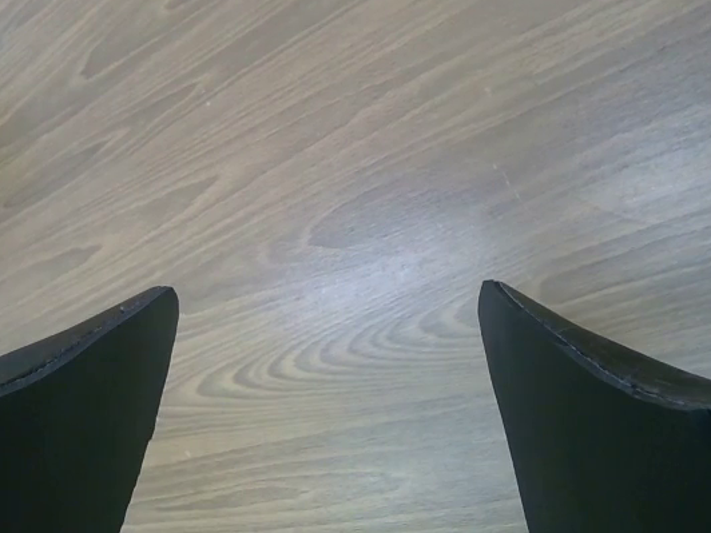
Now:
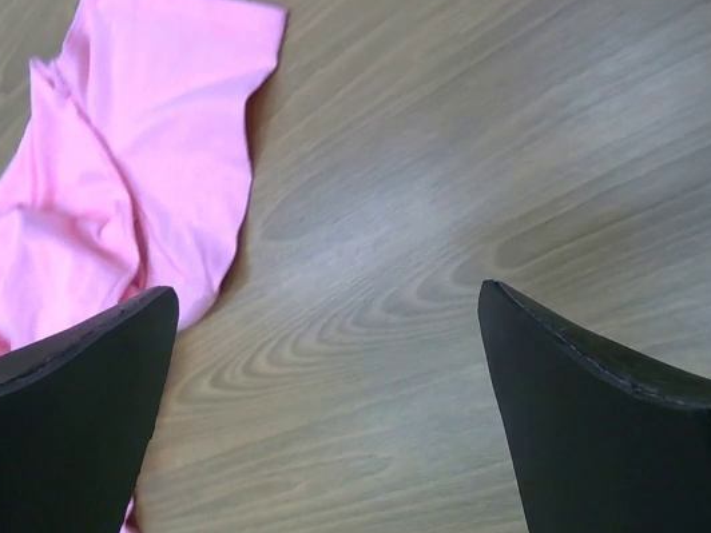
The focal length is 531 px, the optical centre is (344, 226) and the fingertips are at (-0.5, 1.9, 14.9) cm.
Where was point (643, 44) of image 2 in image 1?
out of view
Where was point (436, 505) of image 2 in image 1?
out of view
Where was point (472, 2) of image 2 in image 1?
[549, 45]
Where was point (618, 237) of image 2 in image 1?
[665, 286]
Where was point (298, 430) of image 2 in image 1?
[315, 437]
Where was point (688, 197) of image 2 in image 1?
out of view
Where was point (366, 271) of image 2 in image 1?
[409, 288]
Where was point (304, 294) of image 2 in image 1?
[342, 302]
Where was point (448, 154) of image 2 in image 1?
[506, 185]
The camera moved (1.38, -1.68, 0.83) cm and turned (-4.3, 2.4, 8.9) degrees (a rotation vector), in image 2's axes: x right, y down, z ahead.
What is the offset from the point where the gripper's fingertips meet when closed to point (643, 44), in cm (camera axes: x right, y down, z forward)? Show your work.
Match in image 1: out of view, so can't triangulate
Estimated depth ≈ 21.4 cm
Right of the camera ≈ 12.2 cm
Down from the camera ≈ -7.5 cm
Offset = (right, down, depth) - fingertips = (12.2, -7.5, 21.4) - (-0.5, 1.9, 14.9) = (12.7, -9.4, 6.5) cm
If I closed now, would that point be between the fingertips? no
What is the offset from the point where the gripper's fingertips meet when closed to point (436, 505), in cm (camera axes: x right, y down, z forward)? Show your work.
Match in image 1: out of view, so can't triangulate
Estimated depth ≈ 27.2 cm
Right of the camera ≈ 4.7 cm
Down from the camera ≈ 14.5 cm
Offset = (right, down, depth) - fingertips = (4.7, 14.5, 27.2) - (-0.5, 1.9, 14.9) = (5.2, 12.6, 12.3) cm
If I closed now, would that point be between the fingertips? no
